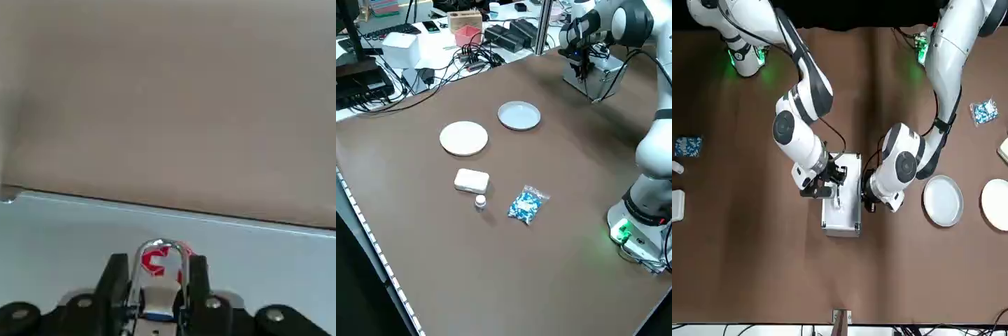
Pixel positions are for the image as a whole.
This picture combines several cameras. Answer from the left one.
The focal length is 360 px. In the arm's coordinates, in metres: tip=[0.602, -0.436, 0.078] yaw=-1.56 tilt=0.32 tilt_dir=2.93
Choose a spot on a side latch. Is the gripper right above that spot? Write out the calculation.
Side latch: pixel (157, 331)
Going straight down, the gripper lands at: (159, 273)
Gap right in the image ≈ 0.002 m
Gap up in the image ≈ -0.003 m
Image right, in the arm's axes = (cos(yaw), sin(yaw)) = (cos(-1.56), sin(-1.56)) = (0.011, -1.000)
Image up, in the arm's axes = (-sin(yaw), cos(yaw)) = (1.000, 0.011)
Move = gap right × image right + gap up × image up = 0.002 × (0.011, -1.000) + (-0.003) × (1.000, 0.011) = (-0.003, -0.002) m
New position = tip + move = (0.602, -0.436) + (-0.003, -0.002) = (0.599, -0.438) m
Length of the move = √((-0.003)² + (-0.002)²) = 0.004 m
Lined up (within 0.02 m)? 0.004 < 0.02, so yes
